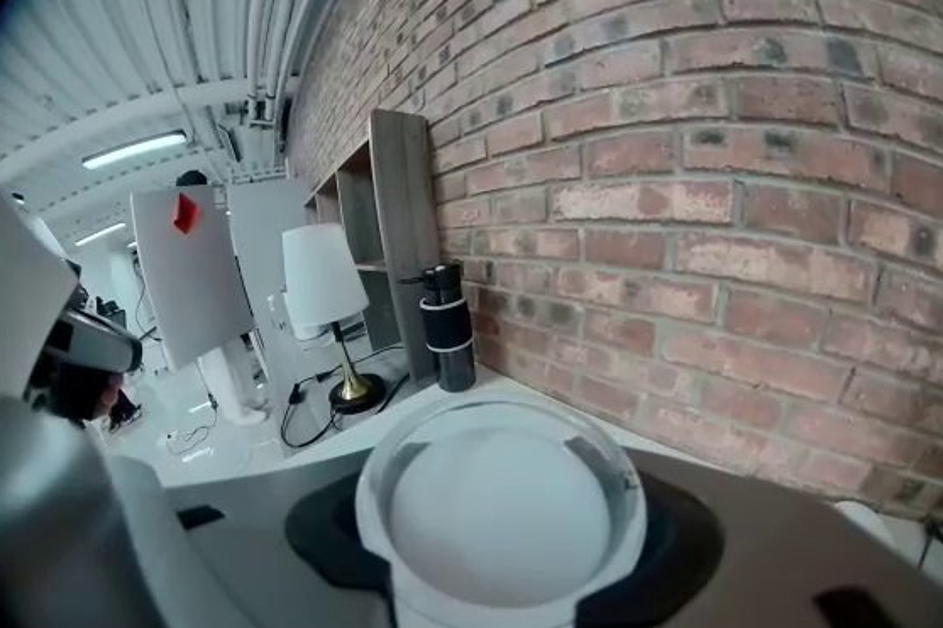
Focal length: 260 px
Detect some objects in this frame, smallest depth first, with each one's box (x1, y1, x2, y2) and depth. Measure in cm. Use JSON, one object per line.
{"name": "white table lamp", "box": [283, 223, 384, 415], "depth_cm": 39.7}
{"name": "black cylindrical bottle", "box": [422, 262, 476, 393], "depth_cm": 44.0}
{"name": "gray wooden shelf", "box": [305, 110, 440, 386], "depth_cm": 45.1}

